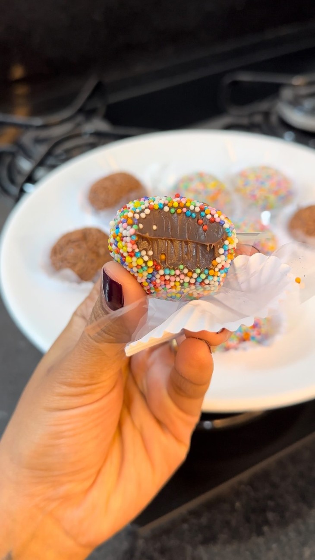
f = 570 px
(1) What is the depth value of the plain chocolate truffle seen at x=81, y=252? Reply in plain English.
Solution: Relative to the camera, the plain chocolate truffle seen at x=81, y=252 sits at a depth of 266 mm.
(2) What is the depth value of the chocolate truffle seen at x=174, y=245? Reply in plain English.
Solution: Relative to the camera, the chocolate truffle seen at x=174, y=245 sits at a depth of 176 mm.
(3) What is the depth value of pixel x=138, y=454? Reply in plain English.
Solution: Relative to the camera, pixel x=138, y=454 sits at a depth of 213 mm.
(4) What is the depth value of pixel x=168, y=431? Reply in plain English.
Solution: Relative to the camera, pixel x=168, y=431 sits at a depth of 216 mm.
(5) What is the depth value of pixel x=36, y=140? Reply in plain English.
Solution: Relative to the camera, pixel x=36, y=140 sits at a depth of 361 mm.
